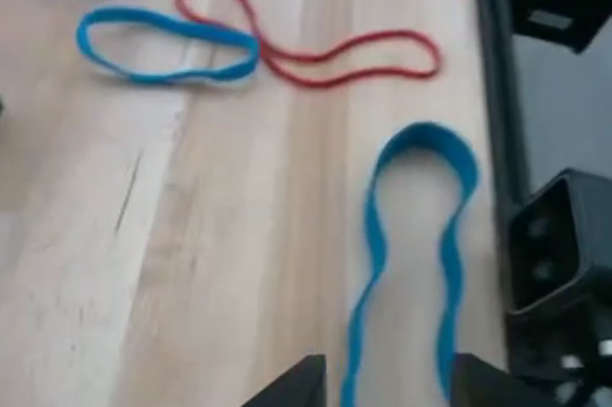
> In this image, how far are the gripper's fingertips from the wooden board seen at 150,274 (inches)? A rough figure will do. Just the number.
4
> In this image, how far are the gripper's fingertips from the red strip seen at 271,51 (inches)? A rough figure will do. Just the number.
7
